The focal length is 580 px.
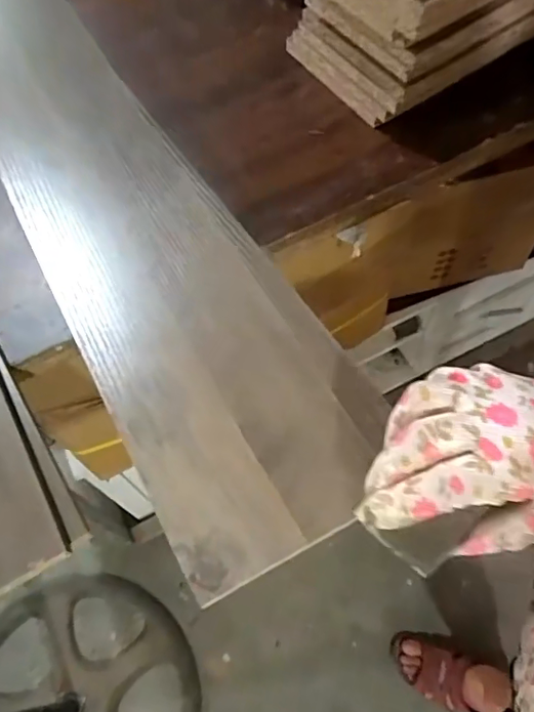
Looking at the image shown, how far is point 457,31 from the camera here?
1.490ft

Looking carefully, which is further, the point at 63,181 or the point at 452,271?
the point at 452,271

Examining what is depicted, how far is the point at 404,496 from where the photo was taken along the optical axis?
280mm

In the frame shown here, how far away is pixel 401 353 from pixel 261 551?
3.126ft

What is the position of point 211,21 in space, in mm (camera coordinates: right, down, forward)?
(-58, -342, 604)

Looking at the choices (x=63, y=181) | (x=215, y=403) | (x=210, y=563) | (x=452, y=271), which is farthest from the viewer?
(x=452, y=271)

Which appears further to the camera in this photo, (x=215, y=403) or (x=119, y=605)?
(x=119, y=605)

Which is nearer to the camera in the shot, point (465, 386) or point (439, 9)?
point (465, 386)

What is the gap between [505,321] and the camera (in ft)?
3.987

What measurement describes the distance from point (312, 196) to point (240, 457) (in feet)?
0.792

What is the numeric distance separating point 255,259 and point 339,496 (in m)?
0.185

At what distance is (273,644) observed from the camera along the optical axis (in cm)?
106.6

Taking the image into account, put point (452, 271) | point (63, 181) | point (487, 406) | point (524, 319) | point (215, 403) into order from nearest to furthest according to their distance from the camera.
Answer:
1. point (487, 406)
2. point (215, 403)
3. point (63, 181)
4. point (452, 271)
5. point (524, 319)

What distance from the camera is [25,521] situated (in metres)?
0.350

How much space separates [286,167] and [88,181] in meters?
0.168

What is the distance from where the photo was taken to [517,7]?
19.02 inches

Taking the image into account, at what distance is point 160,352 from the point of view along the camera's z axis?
40.1 cm

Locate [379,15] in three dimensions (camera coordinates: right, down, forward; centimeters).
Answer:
(8.1, -24.7, 43.6)

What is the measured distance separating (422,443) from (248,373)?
145 millimetres

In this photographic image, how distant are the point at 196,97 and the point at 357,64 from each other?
0.150m

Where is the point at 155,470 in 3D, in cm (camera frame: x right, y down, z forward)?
(-7.1, 7.3, 36.0)

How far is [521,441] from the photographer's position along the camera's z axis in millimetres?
261

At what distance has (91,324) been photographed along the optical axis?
0.415 metres
